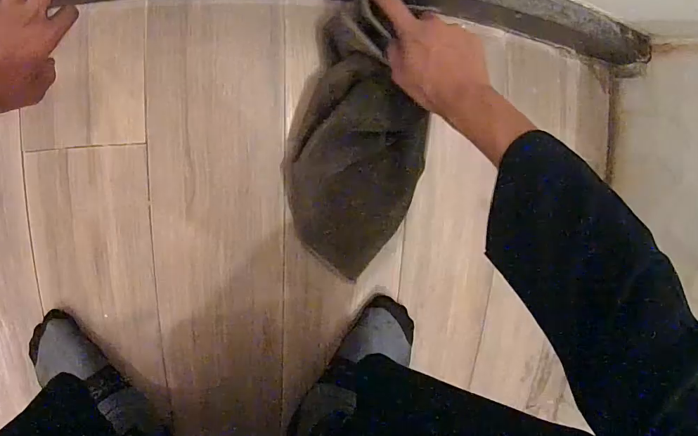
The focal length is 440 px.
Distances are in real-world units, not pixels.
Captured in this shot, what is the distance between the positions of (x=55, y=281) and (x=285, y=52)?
14.77 inches

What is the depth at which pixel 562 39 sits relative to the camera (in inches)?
21.66

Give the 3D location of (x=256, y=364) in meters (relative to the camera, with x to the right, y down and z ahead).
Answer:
(-0.113, 0.185, 0.517)

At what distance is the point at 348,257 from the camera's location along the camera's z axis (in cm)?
52.0

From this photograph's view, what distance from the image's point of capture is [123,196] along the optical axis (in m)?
0.427

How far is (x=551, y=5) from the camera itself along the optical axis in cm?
44.1

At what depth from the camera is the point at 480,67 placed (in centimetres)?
39.5

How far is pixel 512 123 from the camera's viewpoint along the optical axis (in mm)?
350

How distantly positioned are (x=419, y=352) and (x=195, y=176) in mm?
389

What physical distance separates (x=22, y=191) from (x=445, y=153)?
508 mm

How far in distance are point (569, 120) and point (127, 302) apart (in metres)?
0.660

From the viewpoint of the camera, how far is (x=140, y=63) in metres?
0.399

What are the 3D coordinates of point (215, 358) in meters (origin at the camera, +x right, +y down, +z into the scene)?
(-0.162, 0.174, 0.499)

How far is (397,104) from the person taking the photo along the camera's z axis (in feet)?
1.512

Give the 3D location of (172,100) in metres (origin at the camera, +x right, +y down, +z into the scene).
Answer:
(-0.183, -0.128, 0.421)

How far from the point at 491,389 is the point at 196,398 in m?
0.467

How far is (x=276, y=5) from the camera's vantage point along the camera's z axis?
17.10 inches

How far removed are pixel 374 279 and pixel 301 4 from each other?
33.9 cm
